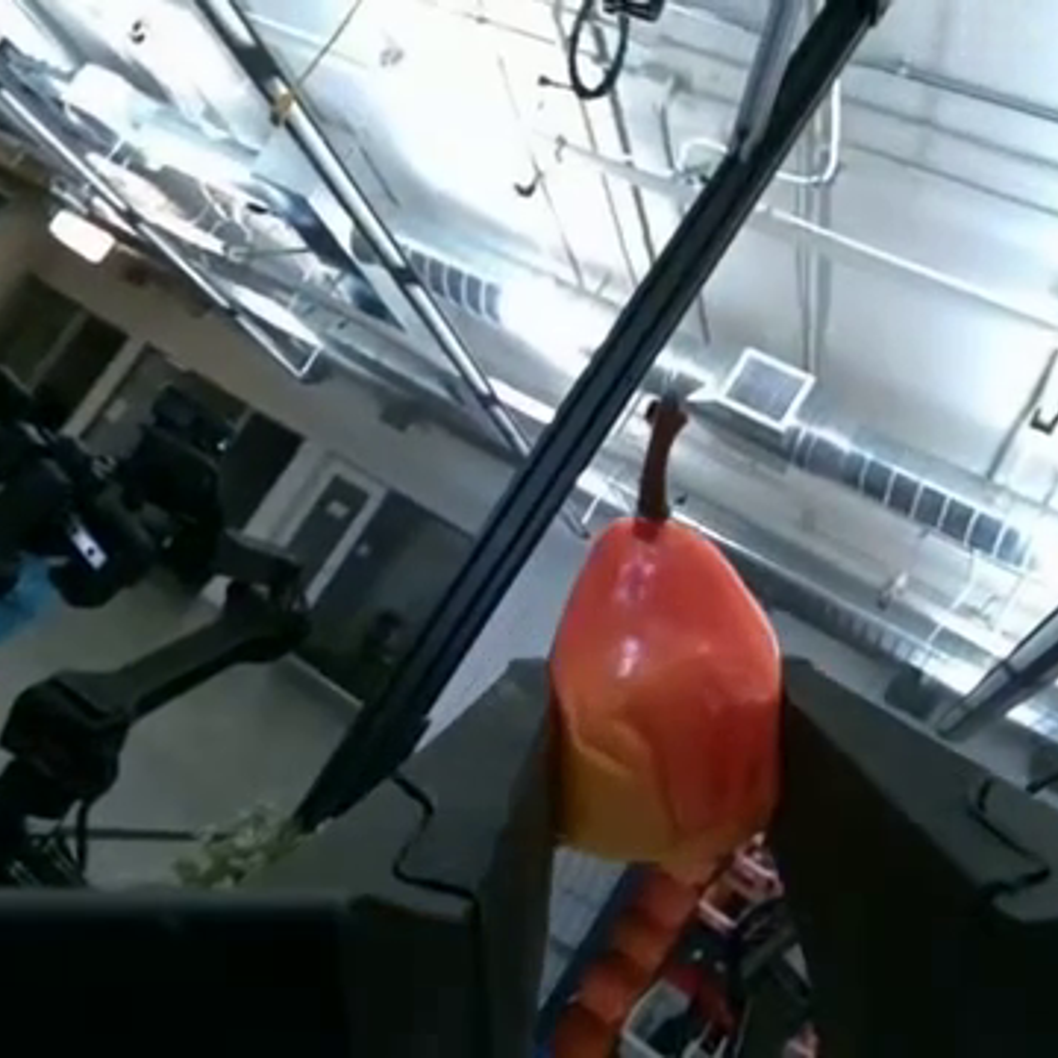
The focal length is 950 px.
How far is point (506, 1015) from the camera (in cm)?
6.8
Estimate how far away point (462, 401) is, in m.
5.29
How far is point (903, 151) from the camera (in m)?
2.84
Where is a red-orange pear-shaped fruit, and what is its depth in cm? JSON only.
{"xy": [662, 659], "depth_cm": 9.3}
